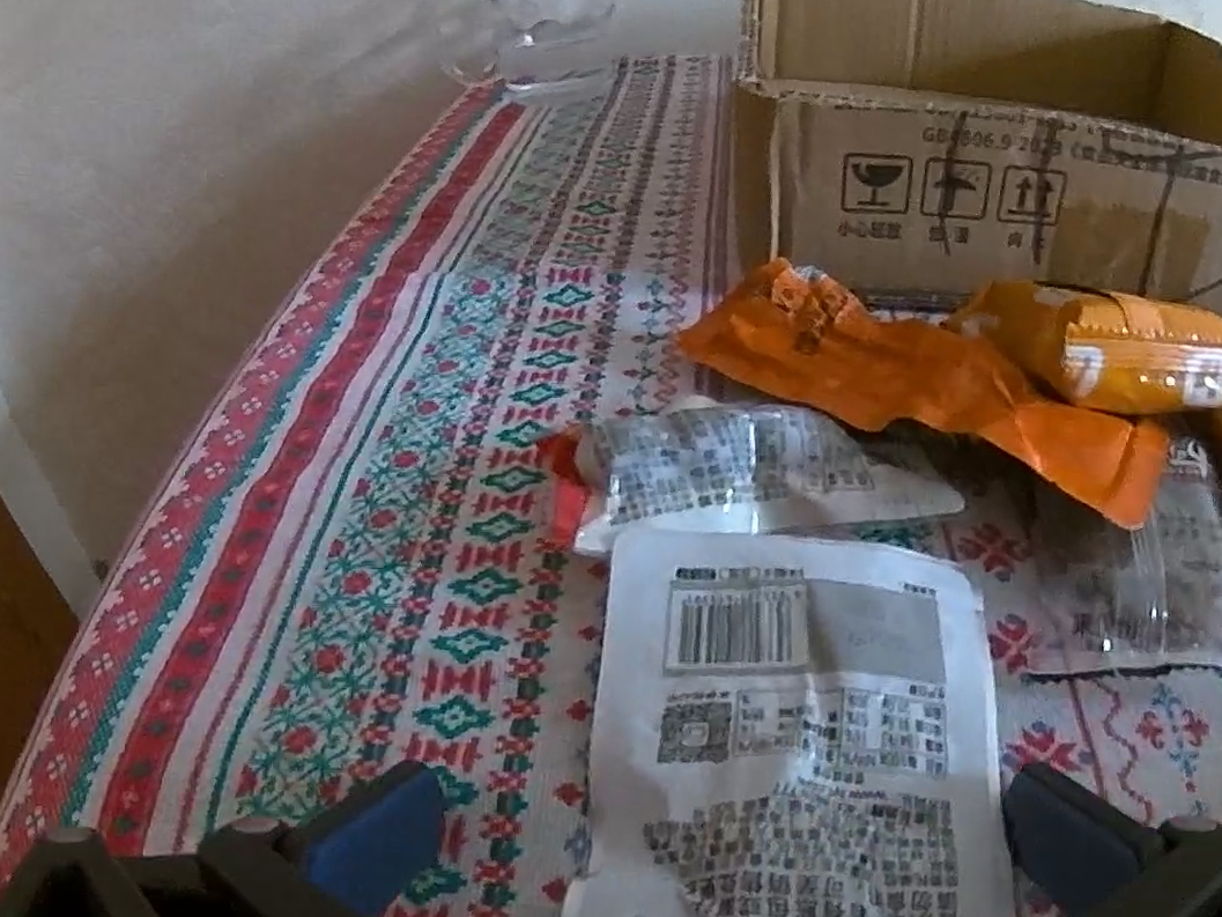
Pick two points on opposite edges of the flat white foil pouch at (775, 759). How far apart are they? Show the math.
Physical span ≈ 7.5 cm
Opposite edges: (589, 759), (997, 760)
Span in pixels = √((997 - 589)² + (760 - 759)²) = 408 px
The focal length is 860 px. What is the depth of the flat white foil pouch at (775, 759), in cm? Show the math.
Distance = focal length · physical span / span in pixels = 860 · 7.5 / 408 = 15.8 cm
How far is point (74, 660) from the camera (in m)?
0.169
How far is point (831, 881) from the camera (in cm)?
13.2
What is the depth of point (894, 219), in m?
0.241
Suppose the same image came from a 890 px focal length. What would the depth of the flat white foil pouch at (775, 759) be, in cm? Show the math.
Distance = focal length · physical span / span in pixels = 890 · 7.5 / 408 = 16.4 cm
